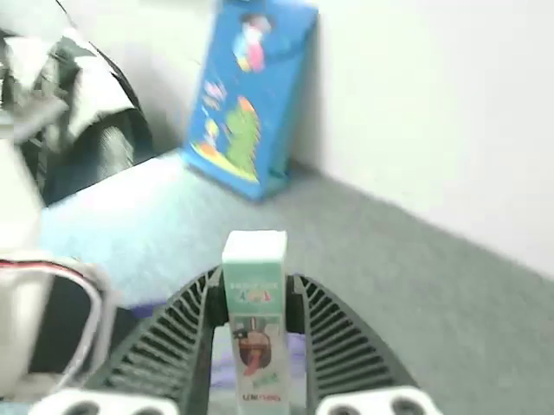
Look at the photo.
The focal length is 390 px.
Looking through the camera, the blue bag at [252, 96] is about 57.4 cm away.
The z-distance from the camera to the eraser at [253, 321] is 12.3 cm.
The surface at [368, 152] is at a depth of 55.6 cm.
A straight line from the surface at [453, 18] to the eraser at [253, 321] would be 40.4 cm long.
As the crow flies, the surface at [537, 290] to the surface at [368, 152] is 26.4 cm.
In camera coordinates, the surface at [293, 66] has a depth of 53.0 cm.
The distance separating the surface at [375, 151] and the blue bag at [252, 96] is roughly 19.6 cm.
